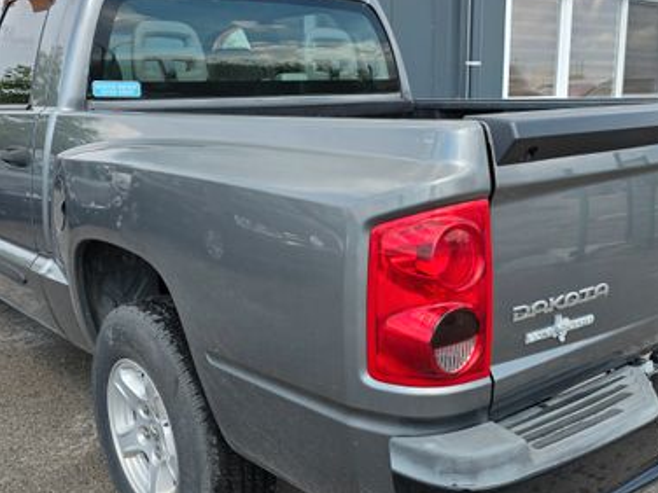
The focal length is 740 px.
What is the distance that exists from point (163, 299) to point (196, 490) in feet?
1.99

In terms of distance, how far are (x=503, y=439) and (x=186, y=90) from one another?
79.7 inches

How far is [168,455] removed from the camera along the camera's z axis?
95.1 inches

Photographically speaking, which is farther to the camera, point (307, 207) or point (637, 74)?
point (637, 74)

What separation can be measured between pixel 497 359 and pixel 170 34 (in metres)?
2.01

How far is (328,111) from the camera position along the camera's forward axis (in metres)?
3.49

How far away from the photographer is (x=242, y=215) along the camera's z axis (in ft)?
5.99

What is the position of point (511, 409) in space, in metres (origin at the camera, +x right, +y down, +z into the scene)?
(0.42, 0.38, 1.69)

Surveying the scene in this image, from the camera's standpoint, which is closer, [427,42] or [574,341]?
[574,341]

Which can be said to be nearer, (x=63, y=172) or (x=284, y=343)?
(x=284, y=343)

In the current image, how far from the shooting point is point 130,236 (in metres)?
2.29

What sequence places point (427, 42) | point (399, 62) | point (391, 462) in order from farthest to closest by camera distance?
point (427, 42) > point (399, 62) > point (391, 462)

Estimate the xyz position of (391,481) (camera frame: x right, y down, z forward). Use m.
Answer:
(0.13, 0.51, 1.58)

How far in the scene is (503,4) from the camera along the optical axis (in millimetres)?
8019

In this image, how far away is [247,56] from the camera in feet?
10.6

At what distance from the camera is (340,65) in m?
3.60

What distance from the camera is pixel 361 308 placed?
5.08 ft

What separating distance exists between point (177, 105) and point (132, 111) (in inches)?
9.2

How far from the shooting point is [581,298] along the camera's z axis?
68.8 inches

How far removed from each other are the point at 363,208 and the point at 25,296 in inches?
91.2

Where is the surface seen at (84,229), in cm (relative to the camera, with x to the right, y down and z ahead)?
(-82, -6, 254)

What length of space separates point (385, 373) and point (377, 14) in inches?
104

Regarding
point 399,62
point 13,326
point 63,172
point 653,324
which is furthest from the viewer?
point 13,326
